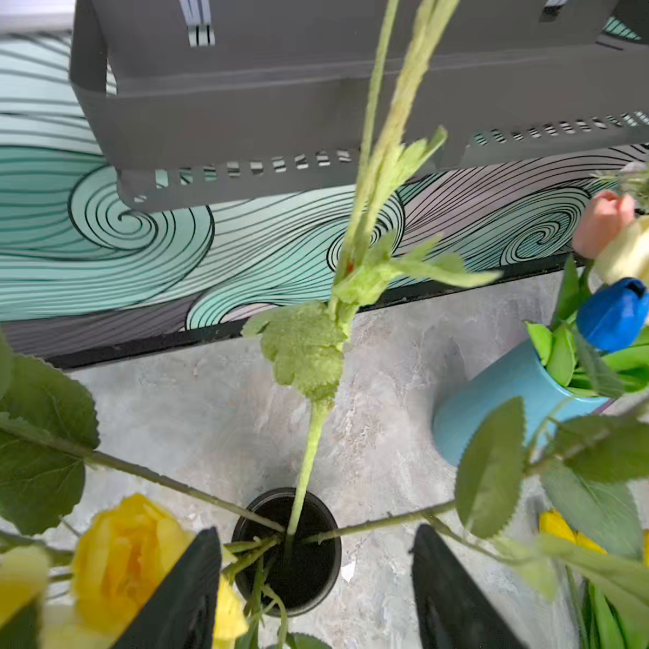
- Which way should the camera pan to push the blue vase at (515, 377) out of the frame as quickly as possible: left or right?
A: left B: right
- A
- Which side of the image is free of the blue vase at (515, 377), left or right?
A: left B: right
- A
